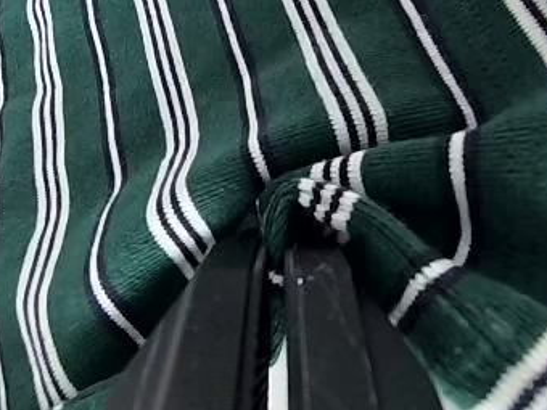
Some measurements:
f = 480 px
What is the distance between the camera and pixel (x=214, y=126)? -> 10.5 centimetres
I need the actual distance from pixel (x=15, y=106) to pixel (x=214, y=126), not the on-screen one. -> 7.2 centimetres
Quick sanity check: pixel (x=357, y=126) more than 20 centimetres out from the camera? -> no
